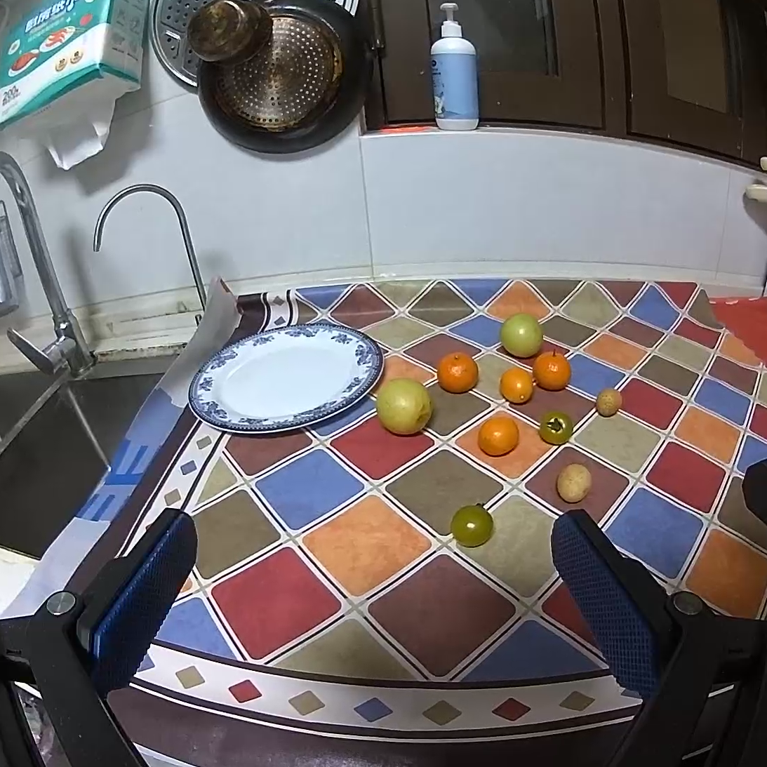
Operator: I need the yellow-green apple at (x=403, y=405) at the green apple at (x=521, y=335). Do I move it left or right in the picture?
Robot: right
Operator: Tell me whether the empty blue-rimmed plate at (x=285, y=375) is left or right of the yellow-green apple at (x=403, y=405) in the image.
Robot: left
Operator: Hey, can you tell me if the yellow-green apple at (x=403, y=405) is wider than 4 in?
Robot: No.
